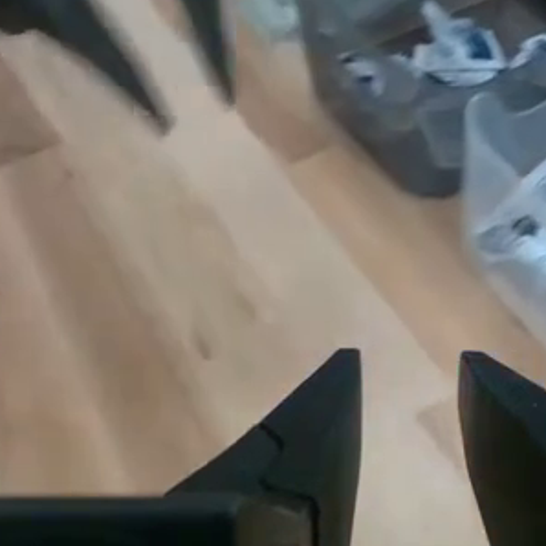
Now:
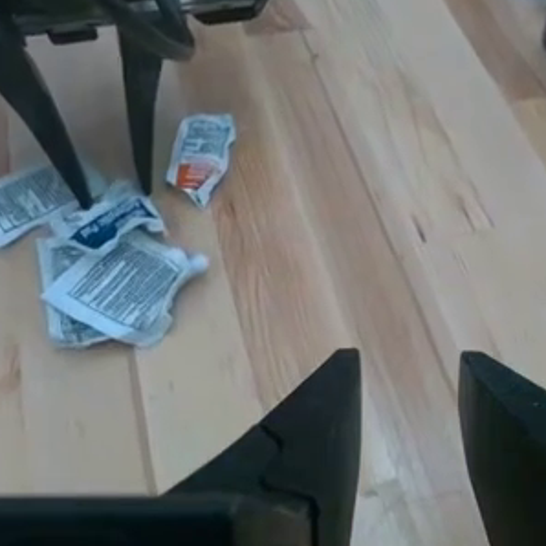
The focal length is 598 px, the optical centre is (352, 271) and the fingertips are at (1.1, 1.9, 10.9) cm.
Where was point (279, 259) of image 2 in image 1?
[53, 427]
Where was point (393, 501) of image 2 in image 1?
out of view
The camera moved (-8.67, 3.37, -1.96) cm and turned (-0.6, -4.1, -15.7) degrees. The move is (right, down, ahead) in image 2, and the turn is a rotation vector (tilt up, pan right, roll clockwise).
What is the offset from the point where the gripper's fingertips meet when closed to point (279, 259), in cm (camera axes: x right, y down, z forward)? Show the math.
Same point in image 1: (53, 427)
Lens distortion: small
Corrected for the turn = (53, 427) rotated by (0.6, 4.1, 15.7) degrees = (76, 337)
Shift in x = 76 - 279 = -203 px
Pixels from centre = 76 - 352 = -276 px
Depth = (focal length · move right - pixels from centre · move ahead) / shift = (598 · (-8.67) - (-276) · (-1.96)) / (-203) = (-5184.66 - 540.96) / (-203) = -5725.62 / (-203) = 28.2 cm
Right of the camera = (x - centre x) · depth / focal length = (279 - 352) · 28.2 / 598 = -3.4 cm
Down from the camera = (y - centre y) · depth / focal length = (259 - 271) · 28.2 / 598 = -0.6 cm
From the fingertips = (right, down, depth) - fingertips = (-3.4, -0.6, 28.2) - (1.1, 1.9, 10.9) = (-4.5, -2.5, 17.3) cm
Would the fingertips close on that exact spot? no
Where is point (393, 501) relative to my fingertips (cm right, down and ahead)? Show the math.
Same point in image 1: out of view, so can't triangulate
Depth ≈ 22.4 cm
Right of the camera = (x - centre x) · depth / focal length = (393 - 352) · 22.4 / 598 = 1.5 cm
Down from the camera = (y - centre y) · depth / focal length = (501 - 271) · 22.4 / 598 = 8.6 cm
From the fingertips = (right, down, depth) - fingertips = (1.5, 8.6, 22.4) - (1.1, 1.9, 10.9) = (0.4, 6.7, 11.5) cm
Would the fingertips close on that exact spot? no
